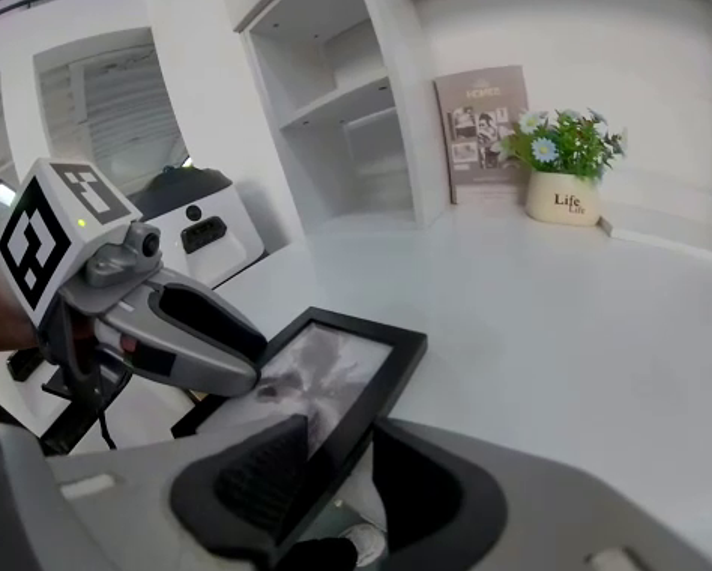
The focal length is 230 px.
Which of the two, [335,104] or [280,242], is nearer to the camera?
[335,104]

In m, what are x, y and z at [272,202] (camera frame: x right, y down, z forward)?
(-0.361, -0.372, 0.938)

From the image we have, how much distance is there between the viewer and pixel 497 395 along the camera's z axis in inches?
4.60

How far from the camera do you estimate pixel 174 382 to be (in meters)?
0.106

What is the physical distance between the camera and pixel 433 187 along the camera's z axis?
0.402m

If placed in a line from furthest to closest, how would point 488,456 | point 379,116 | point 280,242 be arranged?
point 280,242
point 379,116
point 488,456

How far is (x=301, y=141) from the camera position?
0.473m

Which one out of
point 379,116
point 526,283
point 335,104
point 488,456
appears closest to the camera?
point 488,456

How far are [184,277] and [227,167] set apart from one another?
3.723 feet

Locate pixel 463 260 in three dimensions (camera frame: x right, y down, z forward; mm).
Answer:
(129, -31, 263)

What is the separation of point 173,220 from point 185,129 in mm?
982

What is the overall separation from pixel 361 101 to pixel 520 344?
478mm

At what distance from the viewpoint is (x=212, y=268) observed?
703 mm

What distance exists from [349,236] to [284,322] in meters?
0.261

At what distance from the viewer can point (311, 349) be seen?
157 mm

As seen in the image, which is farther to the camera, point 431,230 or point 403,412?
point 431,230

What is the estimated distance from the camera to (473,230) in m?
0.338

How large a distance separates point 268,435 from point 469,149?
0.565m

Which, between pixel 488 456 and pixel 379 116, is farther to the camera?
pixel 379 116

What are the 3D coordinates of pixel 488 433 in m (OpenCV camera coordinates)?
(0.074, 0.079, 0.100)

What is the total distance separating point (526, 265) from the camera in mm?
224

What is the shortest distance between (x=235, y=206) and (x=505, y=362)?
3.050 ft

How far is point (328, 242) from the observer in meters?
0.446
